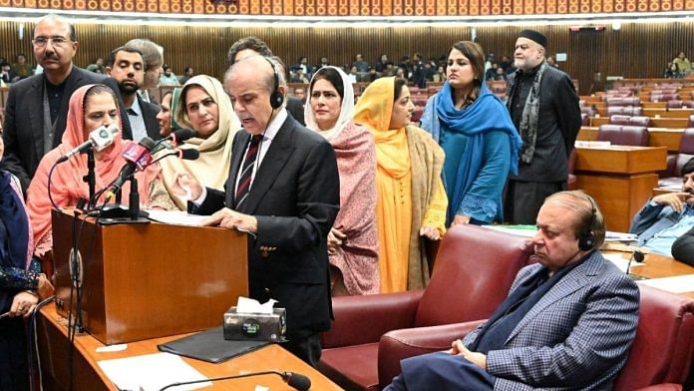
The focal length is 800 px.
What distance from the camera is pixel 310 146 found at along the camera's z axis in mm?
2094

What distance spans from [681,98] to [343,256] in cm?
1199

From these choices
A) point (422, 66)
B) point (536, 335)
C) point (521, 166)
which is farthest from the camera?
point (422, 66)

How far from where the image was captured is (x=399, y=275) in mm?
3340

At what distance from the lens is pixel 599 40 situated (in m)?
19.5

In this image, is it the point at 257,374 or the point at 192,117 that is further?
the point at 192,117

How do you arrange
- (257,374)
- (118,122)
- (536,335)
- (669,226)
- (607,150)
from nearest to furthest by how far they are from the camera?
1. (257,374)
2. (536,335)
3. (118,122)
4. (669,226)
5. (607,150)

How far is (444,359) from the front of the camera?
2.08 meters

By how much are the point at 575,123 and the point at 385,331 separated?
2238mm

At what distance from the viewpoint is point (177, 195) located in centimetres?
256

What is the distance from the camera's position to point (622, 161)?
5.46 meters

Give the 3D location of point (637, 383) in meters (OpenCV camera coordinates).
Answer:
(0.72, 0.46, 1.96)

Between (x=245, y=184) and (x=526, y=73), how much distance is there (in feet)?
9.38

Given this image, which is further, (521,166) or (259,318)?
(521,166)

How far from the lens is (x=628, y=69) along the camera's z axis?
1995 cm

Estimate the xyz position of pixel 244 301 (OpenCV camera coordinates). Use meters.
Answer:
(-0.25, 0.26, 1.95)

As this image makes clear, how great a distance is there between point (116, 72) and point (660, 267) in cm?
271

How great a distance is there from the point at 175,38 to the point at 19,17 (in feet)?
10.8

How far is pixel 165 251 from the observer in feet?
6.19

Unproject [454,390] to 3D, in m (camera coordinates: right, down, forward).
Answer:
(0.27, 0.50, 2.03)

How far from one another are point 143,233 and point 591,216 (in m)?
1.15

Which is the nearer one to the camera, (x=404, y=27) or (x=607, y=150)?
(x=607, y=150)

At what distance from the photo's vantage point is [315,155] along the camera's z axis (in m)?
2.09
